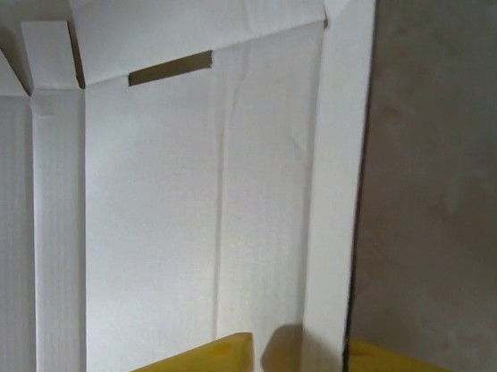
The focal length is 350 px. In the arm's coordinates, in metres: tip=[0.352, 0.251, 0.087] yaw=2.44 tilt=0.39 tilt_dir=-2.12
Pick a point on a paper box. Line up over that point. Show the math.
Paper box: at (177, 209)
Going straight down, the gripper lands at: (296, 282)
Error right in the image ≈ -0.055 m
Error up in the image ≈ 0.035 m
Image right, in the arm's axes = (cos(yaw), sin(yaw)) = (cos(2.44), sin(2.44)) = (-0.764, 0.645)
Image up, in the arm's axes = (-sin(yaw), cos(yaw)) = (-0.645, -0.764)
Move = error right × image right + error up × image up = -0.055 × (-0.764, 0.645) + 0.035 × (-0.645, -0.764) = (0.019, -0.062) m
Target = tip + move = (0.352, 0.251) + (0.019, -0.062) = (0.371, 0.189) m
Length of the move = √(0.019² + (-0.062)²) = 0.065 m
Already lined up (within 0.02 m)? 0.065 ≥ 0.02, so no
